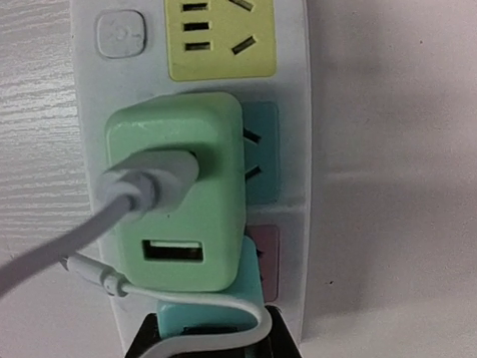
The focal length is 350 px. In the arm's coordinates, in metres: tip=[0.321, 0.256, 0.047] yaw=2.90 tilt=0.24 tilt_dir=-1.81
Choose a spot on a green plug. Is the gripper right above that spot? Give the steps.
Green plug: pixel (220, 223)
Where the gripper would land: (208, 240)
Gap right in the picture ≈ 0.004 m
Gap up in the picture ≈ 0.044 m
Picture right, in the arm's axes = (cos(yaw), sin(yaw)) = (cos(2.90), sin(2.90)) = (-0.971, 0.239)
Picture up, in the arm's axes = (-sin(yaw), cos(yaw)) = (-0.239, -0.971)
Move = gap right * picture right + gap up * picture up = 0.004 * (-0.971, 0.239) + 0.044 * (-0.239, -0.971) = (-0.014, -0.042) m
New position = tip + move = (0.321, 0.256) + (-0.014, -0.042) = (0.307, 0.214) m
Length of the move = sqrt((-0.014)^2 + (-0.042)^2) = 0.044 m
Lined up (within 0.02 m)? 0.044 >= 0.02, so no
